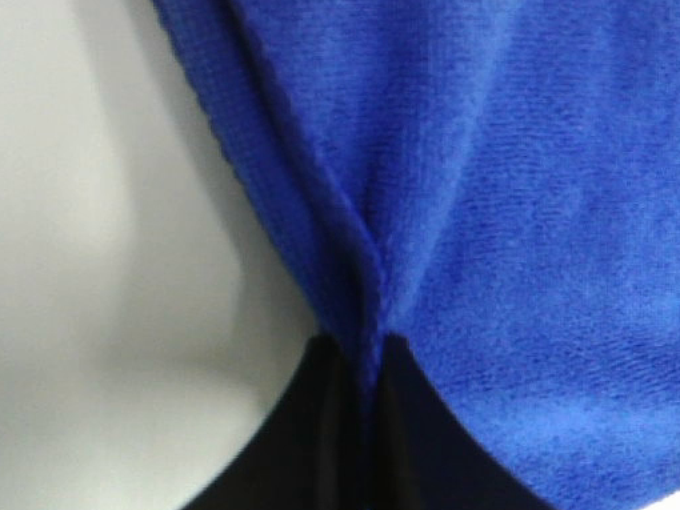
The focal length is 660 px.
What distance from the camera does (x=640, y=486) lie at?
0.166 m

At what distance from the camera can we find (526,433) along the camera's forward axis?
14.7cm

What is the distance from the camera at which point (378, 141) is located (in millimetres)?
119

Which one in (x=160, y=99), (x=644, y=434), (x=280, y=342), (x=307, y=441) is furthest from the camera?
(x=644, y=434)

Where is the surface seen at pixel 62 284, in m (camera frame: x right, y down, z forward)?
(-0.044, 0.005, 0.107)

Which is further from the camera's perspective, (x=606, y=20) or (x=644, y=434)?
(x=644, y=434)

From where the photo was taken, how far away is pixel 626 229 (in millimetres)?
146

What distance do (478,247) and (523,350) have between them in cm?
2.6

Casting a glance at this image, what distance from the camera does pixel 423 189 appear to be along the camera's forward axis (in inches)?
4.74

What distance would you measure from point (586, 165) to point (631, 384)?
0.054m

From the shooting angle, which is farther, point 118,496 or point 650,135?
point 650,135

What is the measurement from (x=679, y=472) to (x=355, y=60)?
0.135 meters

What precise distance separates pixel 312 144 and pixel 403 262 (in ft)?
0.091

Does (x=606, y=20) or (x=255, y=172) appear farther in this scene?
(x=606, y=20)

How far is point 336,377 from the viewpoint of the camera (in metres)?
0.101

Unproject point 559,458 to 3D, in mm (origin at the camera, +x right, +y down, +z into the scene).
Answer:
(50, 46, 153)

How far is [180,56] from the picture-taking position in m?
0.104

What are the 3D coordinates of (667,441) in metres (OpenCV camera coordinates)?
(0.081, 0.046, 0.166)

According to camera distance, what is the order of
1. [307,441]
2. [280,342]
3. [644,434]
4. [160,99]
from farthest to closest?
[644,434] → [280,342] → [160,99] → [307,441]

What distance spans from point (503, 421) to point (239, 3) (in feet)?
0.327

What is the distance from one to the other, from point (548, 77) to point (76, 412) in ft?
0.354

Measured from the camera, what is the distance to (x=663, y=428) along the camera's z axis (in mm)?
165

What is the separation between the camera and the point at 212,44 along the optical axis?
0.106 m
